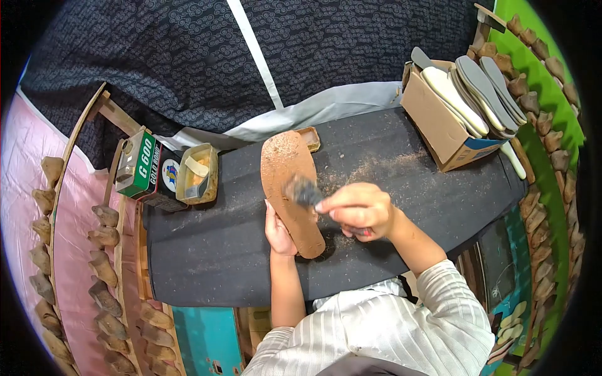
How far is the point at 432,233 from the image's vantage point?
386 mm

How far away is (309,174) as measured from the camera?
0.305m

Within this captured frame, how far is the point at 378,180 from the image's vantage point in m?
0.480

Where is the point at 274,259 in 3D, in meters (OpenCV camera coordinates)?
(-0.038, 0.128, 0.334)

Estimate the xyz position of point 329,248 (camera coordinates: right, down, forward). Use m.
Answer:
(0.079, 0.141, 0.437)

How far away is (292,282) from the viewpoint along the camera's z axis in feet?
1.139

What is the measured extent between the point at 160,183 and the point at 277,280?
39.7cm

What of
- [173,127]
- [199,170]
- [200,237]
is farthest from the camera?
[173,127]

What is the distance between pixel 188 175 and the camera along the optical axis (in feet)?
1.846

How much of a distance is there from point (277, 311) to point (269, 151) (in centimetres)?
31.8

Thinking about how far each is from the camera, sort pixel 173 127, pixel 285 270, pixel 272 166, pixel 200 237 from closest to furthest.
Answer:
pixel 272 166 → pixel 285 270 → pixel 200 237 → pixel 173 127

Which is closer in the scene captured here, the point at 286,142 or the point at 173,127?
the point at 286,142

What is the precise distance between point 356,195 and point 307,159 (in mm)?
126

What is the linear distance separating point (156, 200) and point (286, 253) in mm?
425

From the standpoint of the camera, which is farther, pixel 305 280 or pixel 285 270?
pixel 305 280

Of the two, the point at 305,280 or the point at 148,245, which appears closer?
the point at 305,280

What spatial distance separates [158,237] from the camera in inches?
21.52

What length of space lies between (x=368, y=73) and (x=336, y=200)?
2.149 feet

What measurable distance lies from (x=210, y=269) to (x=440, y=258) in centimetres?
55.3

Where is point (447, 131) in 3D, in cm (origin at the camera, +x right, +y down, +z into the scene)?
(35.9, -13.4, 33.6)

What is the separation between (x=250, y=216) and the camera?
1.705 feet

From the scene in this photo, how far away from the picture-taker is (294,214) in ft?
1.050

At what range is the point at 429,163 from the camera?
18.54 inches
